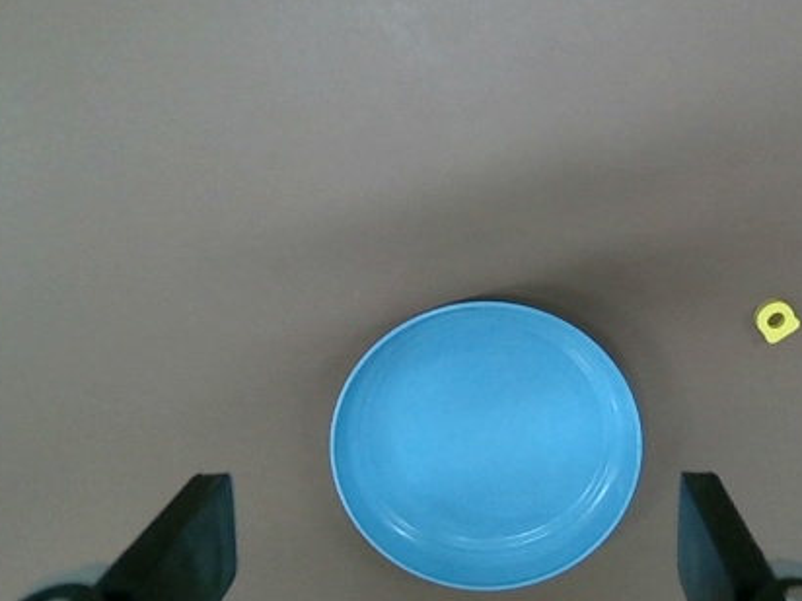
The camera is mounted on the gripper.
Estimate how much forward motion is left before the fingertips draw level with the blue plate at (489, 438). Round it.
0.32 meters along the approach axis.
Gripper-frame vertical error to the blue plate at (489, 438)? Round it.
Go 0.12 meters down.
